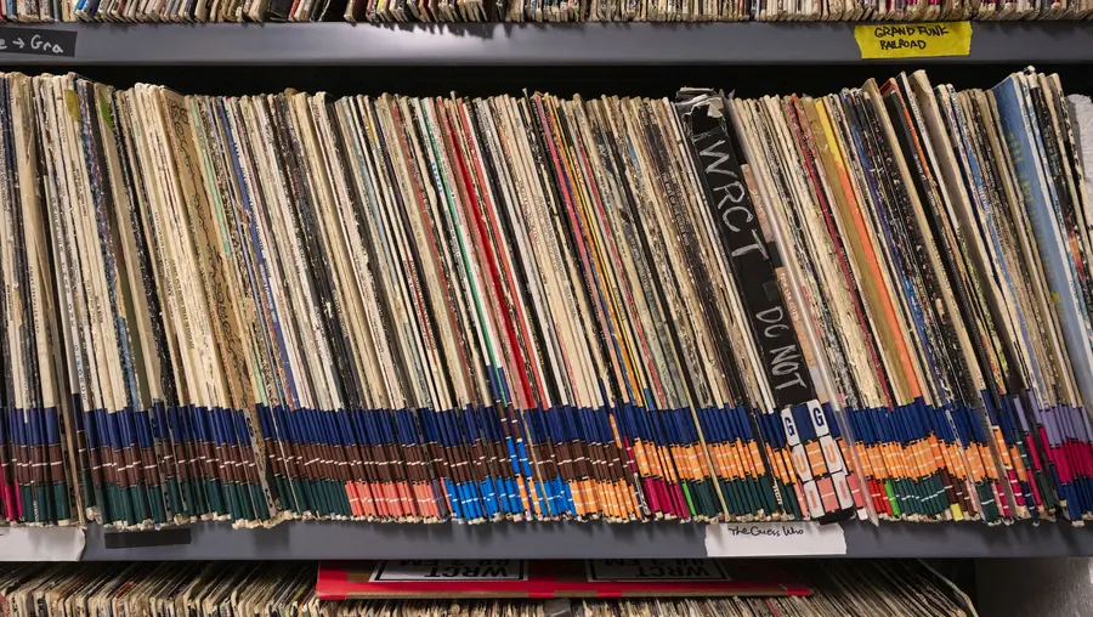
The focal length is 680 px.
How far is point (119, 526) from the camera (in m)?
0.471
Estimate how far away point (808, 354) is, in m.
0.461
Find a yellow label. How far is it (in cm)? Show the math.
Position in the image: (913, 39)
Edges: (856, 40), (970, 38)
Size in pixels = √((970 - 856)² + (40 - 38)²) = 114 px
Physical size ≈ 7.9 cm
Distance = focal length · physical size / size in pixels = 680 · 7.9 / 114 = 47.1 cm
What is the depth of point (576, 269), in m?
0.463
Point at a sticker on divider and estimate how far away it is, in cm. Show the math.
Position in the image: (451, 570)
Edges: (373, 572), (526, 569)
Size in pixels = √((526 - 373)² + (572 - 569)²) = 153 px
Physical size ≈ 12.2 cm
Distance = focal length · physical size / size in pixels = 680 · 12.2 / 153 = 54.2 cm
